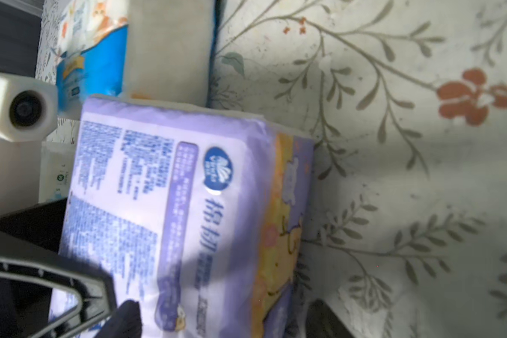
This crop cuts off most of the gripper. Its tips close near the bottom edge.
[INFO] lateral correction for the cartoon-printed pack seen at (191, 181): 1.3 centimetres to the left
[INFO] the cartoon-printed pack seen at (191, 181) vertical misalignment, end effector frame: 3.4 centimetres up
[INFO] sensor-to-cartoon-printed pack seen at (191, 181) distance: 10.1 centimetres
